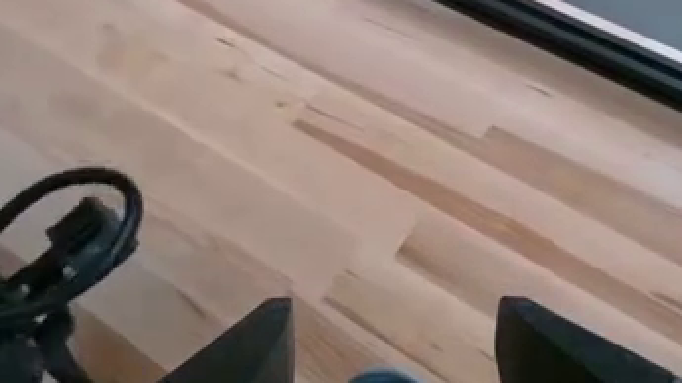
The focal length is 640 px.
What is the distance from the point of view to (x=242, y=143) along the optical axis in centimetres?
45.0

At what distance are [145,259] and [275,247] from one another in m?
0.09

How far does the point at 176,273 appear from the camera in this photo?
415 millimetres

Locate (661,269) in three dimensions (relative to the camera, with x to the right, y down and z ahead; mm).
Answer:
(191, 47, 380)

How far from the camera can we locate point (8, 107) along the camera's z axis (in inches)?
19.22

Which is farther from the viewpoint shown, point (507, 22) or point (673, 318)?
point (507, 22)

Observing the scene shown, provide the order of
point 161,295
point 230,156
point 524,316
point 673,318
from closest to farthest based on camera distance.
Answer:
1. point 524,316
2. point 673,318
3. point 161,295
4. point 230,156

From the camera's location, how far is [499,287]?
387 millimetres

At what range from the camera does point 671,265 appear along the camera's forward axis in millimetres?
380

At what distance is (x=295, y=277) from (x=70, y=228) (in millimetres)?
140

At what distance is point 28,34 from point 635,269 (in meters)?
0.48

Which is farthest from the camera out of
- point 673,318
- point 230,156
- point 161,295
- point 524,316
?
point 230,156

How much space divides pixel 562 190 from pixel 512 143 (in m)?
0.04

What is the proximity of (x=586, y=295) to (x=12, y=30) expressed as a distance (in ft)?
1.55

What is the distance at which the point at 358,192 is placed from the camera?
42.4 centimetres

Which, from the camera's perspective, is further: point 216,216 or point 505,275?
point 216,216

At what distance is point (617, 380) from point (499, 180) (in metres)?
0.35

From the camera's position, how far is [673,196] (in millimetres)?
397

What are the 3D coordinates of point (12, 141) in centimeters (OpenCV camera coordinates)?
(-24.2, -3.7, 47.4)

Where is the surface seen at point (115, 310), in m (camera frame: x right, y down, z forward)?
(-0.144, 0.077, 0.409)

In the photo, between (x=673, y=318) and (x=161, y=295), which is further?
(x=161, y=295)

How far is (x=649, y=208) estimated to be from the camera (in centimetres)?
39.6

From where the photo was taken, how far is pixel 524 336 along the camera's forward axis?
0.09 meters
